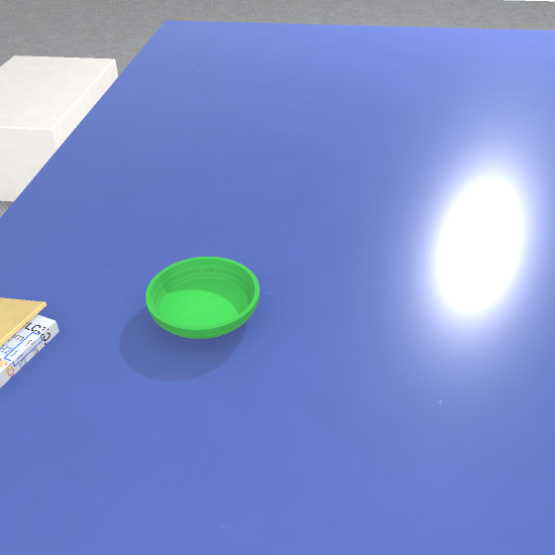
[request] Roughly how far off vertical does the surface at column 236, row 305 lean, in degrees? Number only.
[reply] 90
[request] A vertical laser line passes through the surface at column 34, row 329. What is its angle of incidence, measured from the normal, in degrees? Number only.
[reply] 0
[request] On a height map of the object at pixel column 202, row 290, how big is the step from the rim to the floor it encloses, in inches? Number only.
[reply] 0.7
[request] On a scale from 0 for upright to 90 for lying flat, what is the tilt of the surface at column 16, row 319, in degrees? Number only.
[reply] 77
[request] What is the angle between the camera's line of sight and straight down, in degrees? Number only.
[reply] 51
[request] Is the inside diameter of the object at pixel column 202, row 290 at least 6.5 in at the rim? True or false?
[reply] False
